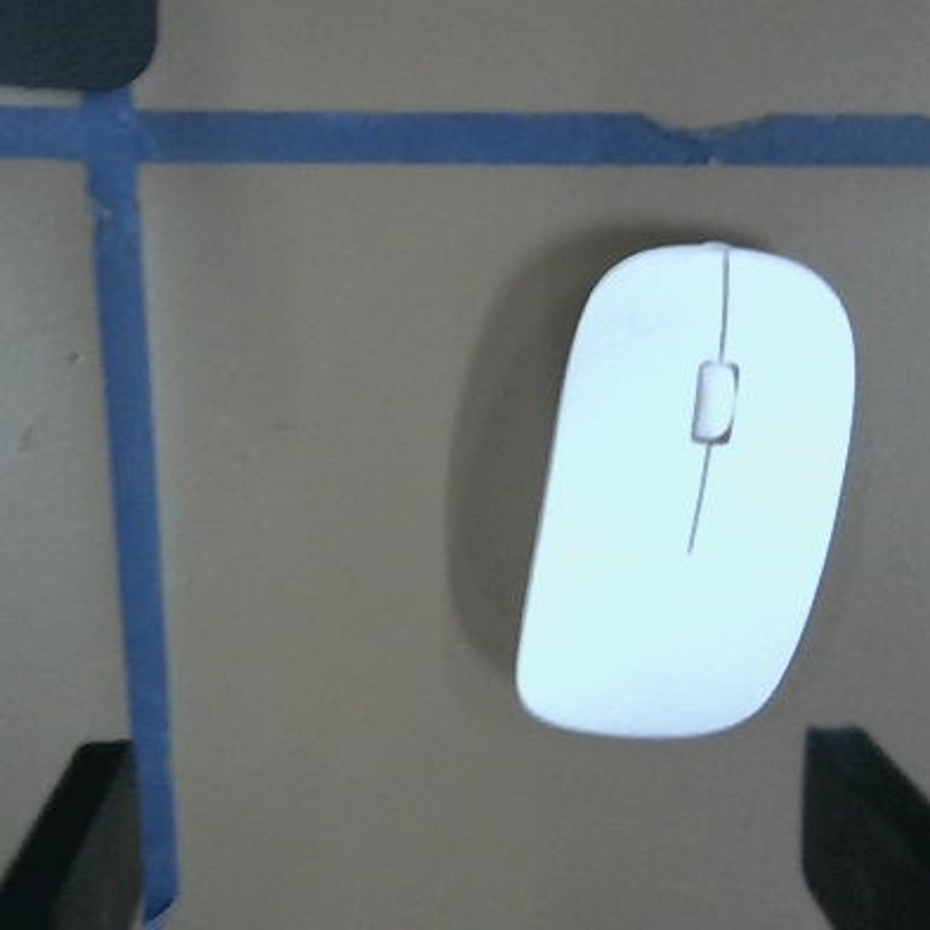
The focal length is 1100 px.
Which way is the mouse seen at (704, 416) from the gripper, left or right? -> Right
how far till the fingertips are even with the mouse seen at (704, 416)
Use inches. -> Approximately 2 inches
